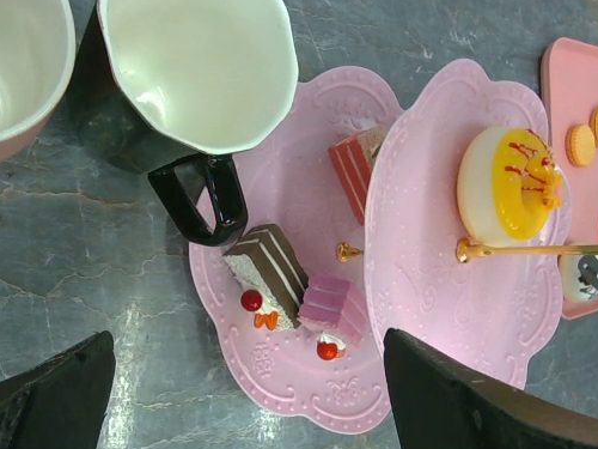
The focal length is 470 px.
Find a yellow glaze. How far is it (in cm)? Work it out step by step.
Position in the image: (526, 179)
Edge pixels: (527, 129), (527, 238)
Apparent size = 238 - 129 = 109 px
Physical size: about 5.9 cm
Distance = focal length * physical size / apparent size = 470 * 5.9 / 109 = 25.4 cm
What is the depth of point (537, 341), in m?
0.311
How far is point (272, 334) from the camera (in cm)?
32.3
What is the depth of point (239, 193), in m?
0.201
